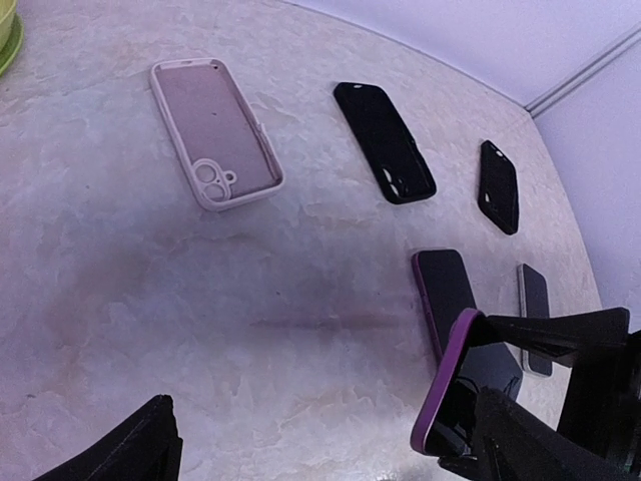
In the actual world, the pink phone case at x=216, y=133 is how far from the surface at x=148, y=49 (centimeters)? My estimate is 12.2 cm.
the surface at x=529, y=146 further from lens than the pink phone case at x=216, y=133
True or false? true
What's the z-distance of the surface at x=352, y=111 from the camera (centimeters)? It's roughly 35.8 cm from the lens.
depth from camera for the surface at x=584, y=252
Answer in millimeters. It's 584 mm away.
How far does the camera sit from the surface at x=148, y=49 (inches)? About 10.8 in from the camera.
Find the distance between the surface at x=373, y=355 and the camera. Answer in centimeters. That's 27.0 cm.
